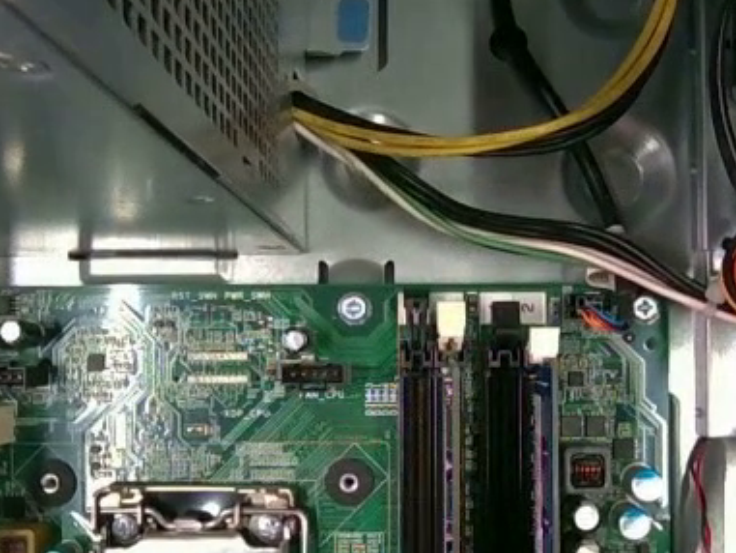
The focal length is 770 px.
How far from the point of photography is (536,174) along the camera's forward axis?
204 mm

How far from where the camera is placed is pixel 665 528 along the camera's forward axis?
180 mm

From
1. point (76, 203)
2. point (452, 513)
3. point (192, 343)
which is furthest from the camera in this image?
point (192, 343)

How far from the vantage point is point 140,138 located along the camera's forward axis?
9.2 cm

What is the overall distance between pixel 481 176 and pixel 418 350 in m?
0.051

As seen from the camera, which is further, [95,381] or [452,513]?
[95,381]

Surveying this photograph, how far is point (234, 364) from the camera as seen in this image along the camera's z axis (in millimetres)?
195

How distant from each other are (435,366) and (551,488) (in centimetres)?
3.9

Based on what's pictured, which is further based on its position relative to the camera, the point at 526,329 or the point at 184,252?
the point at 184,252

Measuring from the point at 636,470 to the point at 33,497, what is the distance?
15.1 cm

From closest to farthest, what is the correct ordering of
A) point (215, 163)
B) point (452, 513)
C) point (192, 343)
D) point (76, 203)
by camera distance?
point (215, 163), point (76, 203), point (452, 513), point (192, 343)

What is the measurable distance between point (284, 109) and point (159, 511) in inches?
4.03

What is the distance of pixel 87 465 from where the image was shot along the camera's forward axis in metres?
0.194

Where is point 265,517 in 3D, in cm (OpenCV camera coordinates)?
(-2.6, 6.0, 18.8)

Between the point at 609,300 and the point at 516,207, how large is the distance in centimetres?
3.5

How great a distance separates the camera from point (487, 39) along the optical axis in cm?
20.9

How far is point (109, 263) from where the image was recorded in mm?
202

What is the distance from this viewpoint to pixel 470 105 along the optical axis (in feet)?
0.681

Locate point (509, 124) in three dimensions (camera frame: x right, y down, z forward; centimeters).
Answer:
(3.8, -4.0, 20.6)

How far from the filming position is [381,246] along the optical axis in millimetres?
204

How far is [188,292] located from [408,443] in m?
0.068

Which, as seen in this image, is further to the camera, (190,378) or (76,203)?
(190,378)

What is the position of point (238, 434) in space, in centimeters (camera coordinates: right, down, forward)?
(-3.3, 4.0, 19.3)
